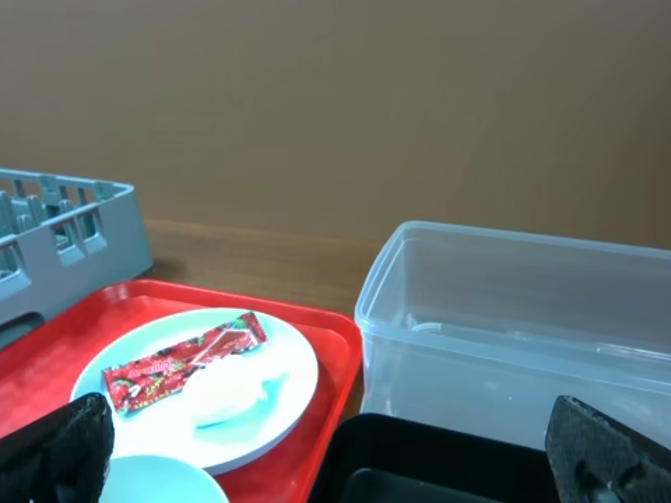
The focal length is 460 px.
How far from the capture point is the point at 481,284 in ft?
1.406

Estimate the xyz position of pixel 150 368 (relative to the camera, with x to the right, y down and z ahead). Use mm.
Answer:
(-154, 97, 375)

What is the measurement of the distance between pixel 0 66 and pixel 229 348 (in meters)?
0.627

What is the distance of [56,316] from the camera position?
17.02 inches

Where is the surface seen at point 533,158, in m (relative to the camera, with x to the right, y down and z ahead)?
(0.238, -0.112, 0.547)

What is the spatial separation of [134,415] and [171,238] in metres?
0.354

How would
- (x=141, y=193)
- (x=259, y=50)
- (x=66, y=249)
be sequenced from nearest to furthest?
(x=66, y=249) → (x=259, y=50) → (x=141, y=193)

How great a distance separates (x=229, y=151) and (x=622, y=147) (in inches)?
19.46

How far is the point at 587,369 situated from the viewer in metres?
0.248

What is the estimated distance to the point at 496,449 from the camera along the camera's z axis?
0.896 ft

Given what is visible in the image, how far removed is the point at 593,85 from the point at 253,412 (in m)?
0.486

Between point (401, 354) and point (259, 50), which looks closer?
point (401, 354)

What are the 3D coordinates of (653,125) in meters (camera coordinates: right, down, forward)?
(0.350, -0.139, 0.499)

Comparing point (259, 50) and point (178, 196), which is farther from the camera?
point (178, 196)

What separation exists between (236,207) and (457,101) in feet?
1.127

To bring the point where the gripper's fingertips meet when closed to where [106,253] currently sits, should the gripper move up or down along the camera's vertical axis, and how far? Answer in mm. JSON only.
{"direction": "up", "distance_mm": 32}

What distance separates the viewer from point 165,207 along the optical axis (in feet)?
2.335

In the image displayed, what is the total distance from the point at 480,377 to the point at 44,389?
340 millimetres

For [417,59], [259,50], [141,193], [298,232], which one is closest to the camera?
[417,59]

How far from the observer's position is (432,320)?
454 mm

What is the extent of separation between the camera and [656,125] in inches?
19.63

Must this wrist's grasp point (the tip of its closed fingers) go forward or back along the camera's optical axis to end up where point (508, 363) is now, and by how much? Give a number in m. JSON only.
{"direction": "forward", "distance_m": 0.162}

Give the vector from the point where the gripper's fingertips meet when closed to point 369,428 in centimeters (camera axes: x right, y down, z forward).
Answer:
(2.3, 7.9, 19.7)

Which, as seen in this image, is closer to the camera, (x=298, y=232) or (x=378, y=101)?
(x=378, y=101)

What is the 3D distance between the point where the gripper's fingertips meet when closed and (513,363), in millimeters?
192

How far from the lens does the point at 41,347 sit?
409mm

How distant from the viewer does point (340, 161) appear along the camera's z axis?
1.996 feet
